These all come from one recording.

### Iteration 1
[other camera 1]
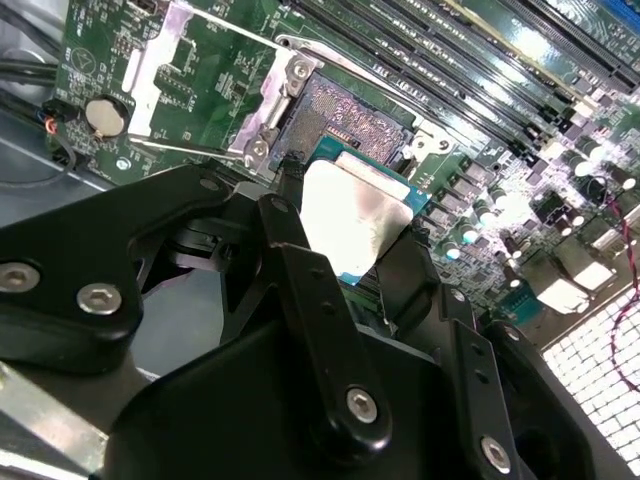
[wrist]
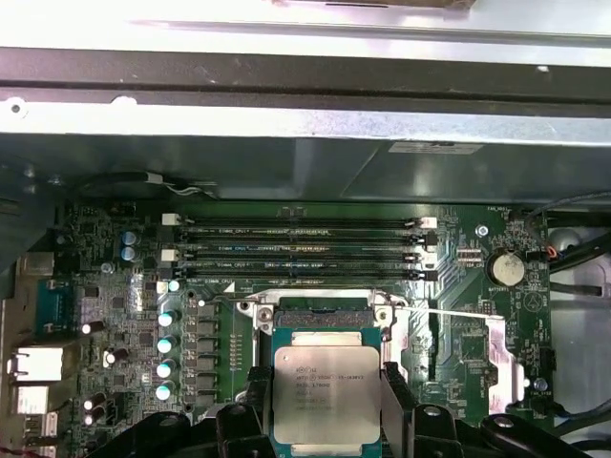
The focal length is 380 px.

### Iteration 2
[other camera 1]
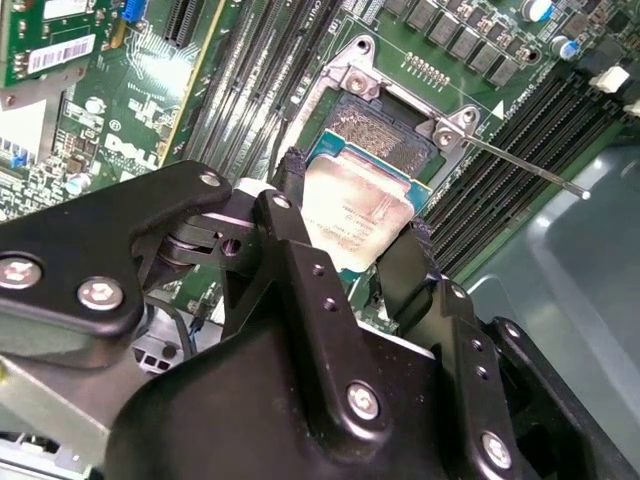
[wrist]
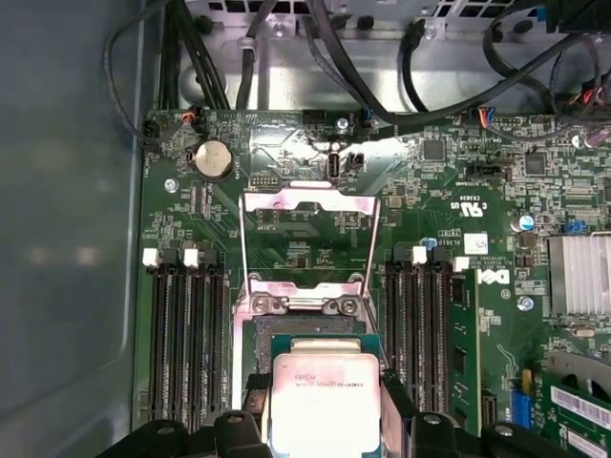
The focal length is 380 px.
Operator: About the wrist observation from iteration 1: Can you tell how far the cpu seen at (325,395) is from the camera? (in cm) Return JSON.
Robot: {"answer_cm": 14.9}
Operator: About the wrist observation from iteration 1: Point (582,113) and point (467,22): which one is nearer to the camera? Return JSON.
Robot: {"answer": "point (582,113)"}
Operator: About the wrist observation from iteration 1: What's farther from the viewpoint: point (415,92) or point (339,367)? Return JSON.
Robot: {"answer": "point (339,367)"}
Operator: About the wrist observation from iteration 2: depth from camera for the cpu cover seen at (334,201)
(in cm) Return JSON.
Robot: {"answer_cm": 16.4}
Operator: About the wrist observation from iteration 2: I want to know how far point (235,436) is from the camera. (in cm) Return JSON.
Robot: {"answer_cm": 9.7}
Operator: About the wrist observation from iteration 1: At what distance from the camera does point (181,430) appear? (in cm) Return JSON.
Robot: {"answer_cm": 10.0}
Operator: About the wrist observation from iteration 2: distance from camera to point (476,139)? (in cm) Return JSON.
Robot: {"answer_cm": 21.4}
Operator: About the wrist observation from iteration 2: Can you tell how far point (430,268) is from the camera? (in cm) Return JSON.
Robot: {"answer_cm": 19.9}
